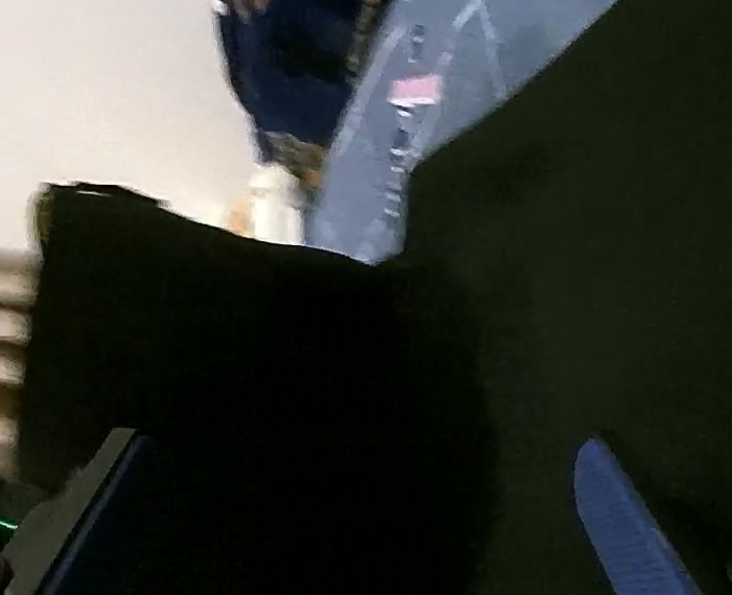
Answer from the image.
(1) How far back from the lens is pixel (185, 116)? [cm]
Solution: About 87.5 cm.
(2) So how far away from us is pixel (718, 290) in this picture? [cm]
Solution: About 12.0 cm.
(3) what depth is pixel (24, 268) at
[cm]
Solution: About 121.6 cm.
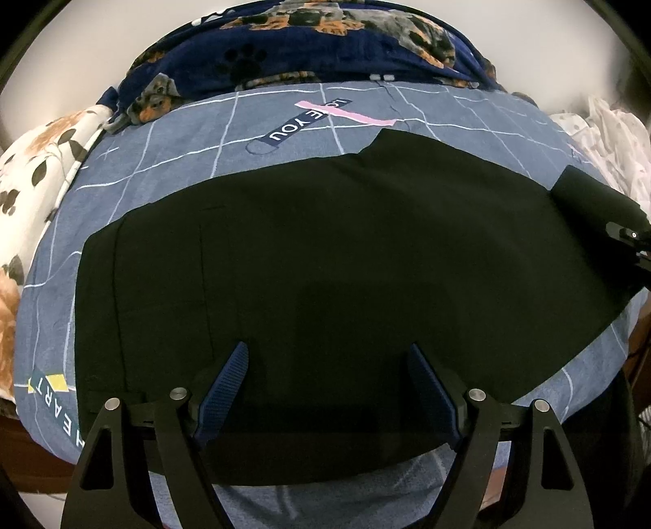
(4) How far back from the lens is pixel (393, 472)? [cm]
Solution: About 9.5 cm.
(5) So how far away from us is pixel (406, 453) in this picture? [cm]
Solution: About 9.6 cm.
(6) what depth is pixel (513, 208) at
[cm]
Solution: About 16.4 cm.
